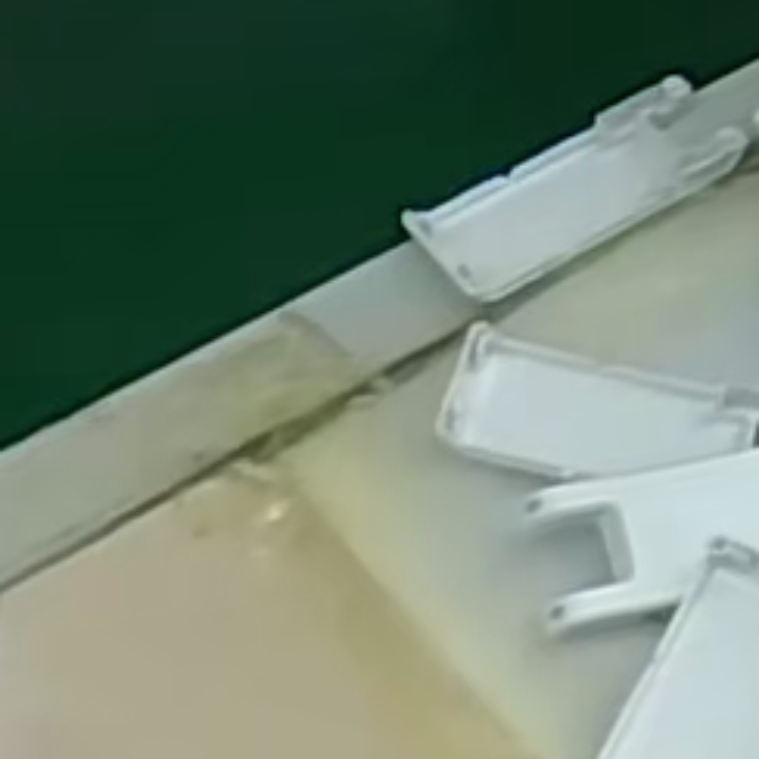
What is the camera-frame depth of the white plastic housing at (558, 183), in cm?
56.1
